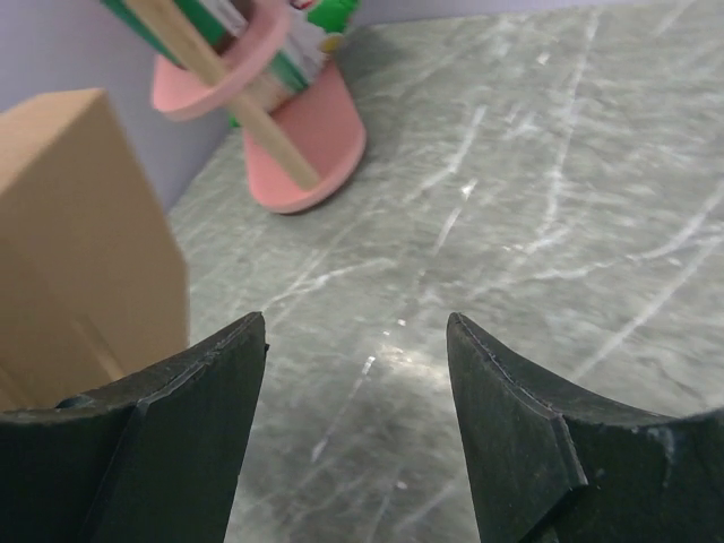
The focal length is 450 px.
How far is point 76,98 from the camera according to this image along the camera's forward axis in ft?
0.739

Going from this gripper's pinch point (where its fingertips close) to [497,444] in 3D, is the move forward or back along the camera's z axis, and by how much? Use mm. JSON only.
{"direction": "back", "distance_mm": 58}

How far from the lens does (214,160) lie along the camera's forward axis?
76.6cm

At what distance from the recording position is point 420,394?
1.262ft

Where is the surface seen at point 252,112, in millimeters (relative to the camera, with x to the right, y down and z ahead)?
(-121, -162, 457)

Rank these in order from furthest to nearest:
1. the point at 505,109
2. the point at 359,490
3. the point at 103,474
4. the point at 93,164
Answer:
1. the point at 505,109
2. the point at 359,490
3. the point at 93,164
4. the point at 103,474

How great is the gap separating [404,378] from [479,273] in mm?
120

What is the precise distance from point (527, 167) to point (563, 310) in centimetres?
16.3

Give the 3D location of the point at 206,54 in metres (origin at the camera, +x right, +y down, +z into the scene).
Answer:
(-0.151, -0.198, 0.407)

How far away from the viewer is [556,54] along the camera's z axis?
51.4 cm

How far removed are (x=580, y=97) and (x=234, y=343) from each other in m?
0.477

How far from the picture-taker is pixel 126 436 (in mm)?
67

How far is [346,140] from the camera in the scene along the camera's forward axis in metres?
0.574

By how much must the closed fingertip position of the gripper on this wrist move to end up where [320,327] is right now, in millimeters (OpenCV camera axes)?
(-48, 43, 324)

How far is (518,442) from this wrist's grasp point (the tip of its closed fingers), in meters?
0.079

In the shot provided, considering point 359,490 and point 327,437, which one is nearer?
point 359,490

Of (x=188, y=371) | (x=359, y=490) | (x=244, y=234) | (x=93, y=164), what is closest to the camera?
(x=188, y=371)

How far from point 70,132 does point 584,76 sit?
48.3 cm

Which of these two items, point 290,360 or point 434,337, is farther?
point 290,360

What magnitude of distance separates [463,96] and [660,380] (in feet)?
1.283

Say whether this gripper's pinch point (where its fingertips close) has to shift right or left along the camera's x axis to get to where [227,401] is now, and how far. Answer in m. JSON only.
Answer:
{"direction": "left", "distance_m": 0.030}

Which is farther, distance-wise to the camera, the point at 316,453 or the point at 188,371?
the point at 316,453

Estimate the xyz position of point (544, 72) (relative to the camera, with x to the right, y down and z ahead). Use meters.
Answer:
(0.200, -0.226, 0.508)

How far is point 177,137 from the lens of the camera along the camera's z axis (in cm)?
76.3

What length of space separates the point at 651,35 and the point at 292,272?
46.8 cm

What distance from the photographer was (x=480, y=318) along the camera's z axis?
0.395m

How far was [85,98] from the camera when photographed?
8.79 inches
